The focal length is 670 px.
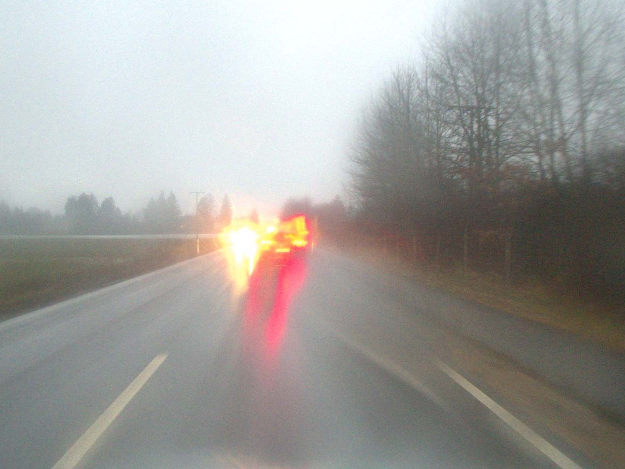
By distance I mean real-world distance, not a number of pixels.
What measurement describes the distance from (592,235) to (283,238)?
34.8 feet

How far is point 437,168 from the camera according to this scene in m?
36.0

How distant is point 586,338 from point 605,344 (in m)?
0.44

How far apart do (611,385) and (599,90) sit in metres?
11.6

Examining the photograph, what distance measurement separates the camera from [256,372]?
7128mm

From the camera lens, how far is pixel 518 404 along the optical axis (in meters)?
6.45

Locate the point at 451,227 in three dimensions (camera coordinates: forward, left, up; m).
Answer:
(34.58, -7.19, 0.34)

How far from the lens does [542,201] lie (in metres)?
22.8

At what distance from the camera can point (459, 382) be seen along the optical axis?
712 cm

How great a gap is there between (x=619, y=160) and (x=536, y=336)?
814cm

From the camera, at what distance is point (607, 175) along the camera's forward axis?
18.1 m

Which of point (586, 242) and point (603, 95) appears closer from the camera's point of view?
point (586, 242)

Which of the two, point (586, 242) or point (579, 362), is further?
point (586, 242)

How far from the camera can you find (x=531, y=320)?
1456 centimetres

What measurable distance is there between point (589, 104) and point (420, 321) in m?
12.7

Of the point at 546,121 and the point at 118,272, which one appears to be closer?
the point at 546,121

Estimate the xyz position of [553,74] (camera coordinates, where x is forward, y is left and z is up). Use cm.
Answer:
(2226, -797, 504)

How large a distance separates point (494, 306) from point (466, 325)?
5.57m

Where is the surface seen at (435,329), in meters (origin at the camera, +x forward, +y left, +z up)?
(11.67, -2.14, -1.57)

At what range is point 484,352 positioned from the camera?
9703 millimetres

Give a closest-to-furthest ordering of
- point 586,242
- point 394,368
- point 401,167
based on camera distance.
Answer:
point 394,368 < point 586,242 < point 401,167

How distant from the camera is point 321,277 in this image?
76.8ft

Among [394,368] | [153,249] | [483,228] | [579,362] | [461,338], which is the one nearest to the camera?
[394,368]
